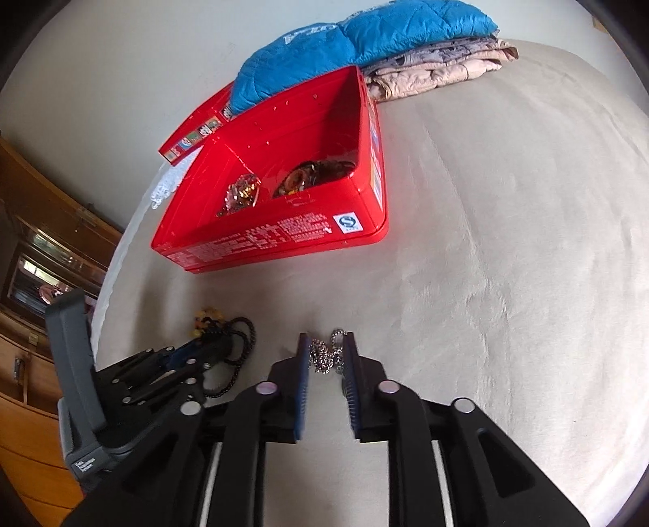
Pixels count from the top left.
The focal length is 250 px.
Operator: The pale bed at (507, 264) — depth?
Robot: 132mm, roughly.
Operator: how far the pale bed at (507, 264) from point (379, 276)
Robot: I'd say 92mm.
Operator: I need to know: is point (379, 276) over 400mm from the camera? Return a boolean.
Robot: false
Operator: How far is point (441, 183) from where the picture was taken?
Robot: 181mm.
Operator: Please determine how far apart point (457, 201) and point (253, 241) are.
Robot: Around 168mm, point to point.
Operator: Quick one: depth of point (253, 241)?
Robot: Approximately 200mm.
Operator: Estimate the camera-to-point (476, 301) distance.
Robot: The camera is 134mm from point (476, 301).
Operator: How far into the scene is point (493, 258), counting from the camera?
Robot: Close to 139mm.
